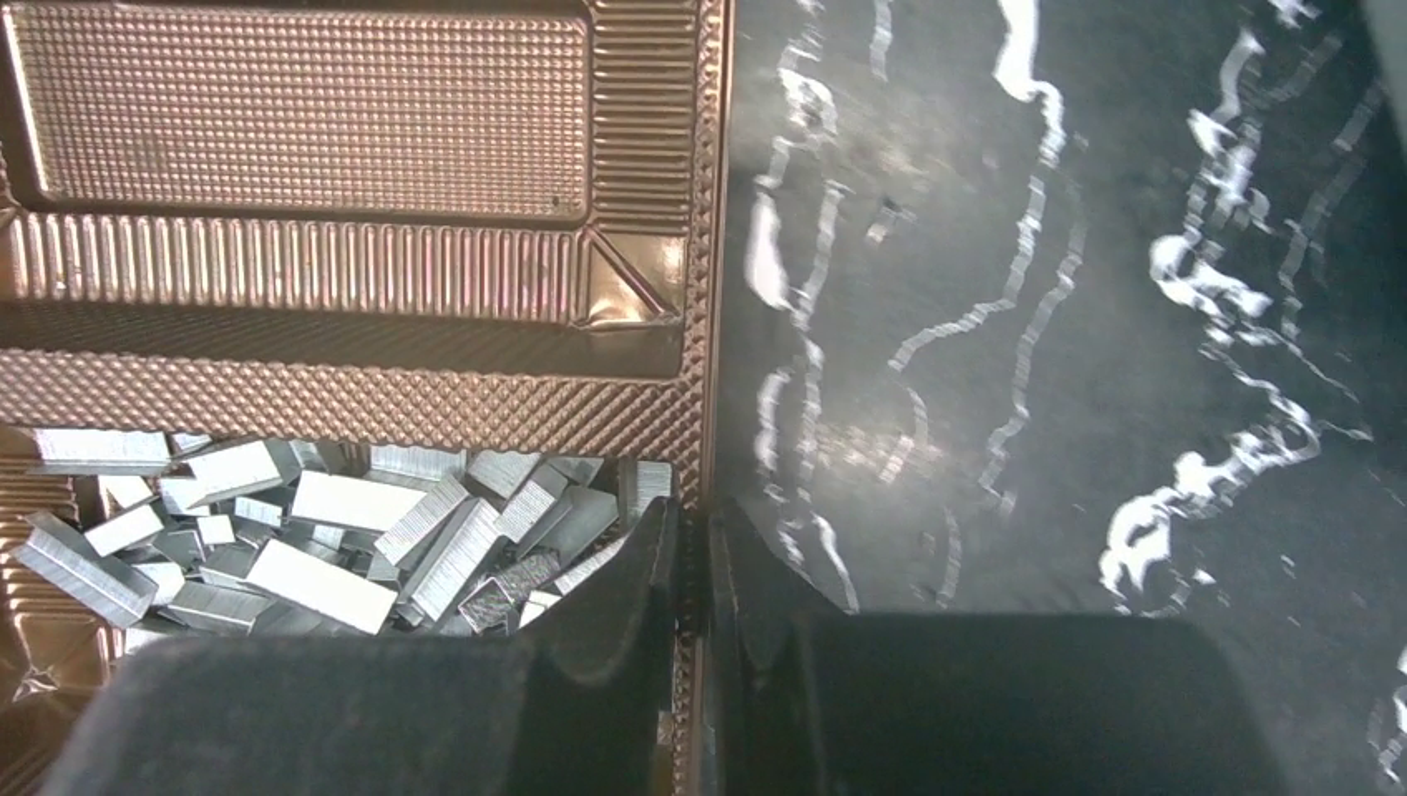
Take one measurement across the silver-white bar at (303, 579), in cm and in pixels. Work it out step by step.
Physical size ≈ 3.5 cm
Endpoints: (256, 559), (386, 615)
Size in pixels = √((386 - 256)² + (615 - 559)²) = 142 px
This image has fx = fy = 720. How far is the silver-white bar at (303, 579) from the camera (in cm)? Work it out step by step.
Depth = focal length × physical size / size in pixels = 720 × 3.5 / 142 = 17.7 cm
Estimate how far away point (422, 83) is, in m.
0.16
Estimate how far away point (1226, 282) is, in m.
0.17
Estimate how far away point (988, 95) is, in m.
0.16
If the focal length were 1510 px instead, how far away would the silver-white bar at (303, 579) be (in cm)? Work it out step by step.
Depth = focal length × physical size / size in pixels = 1510 × 3.5 / 142 = 37.2 cm
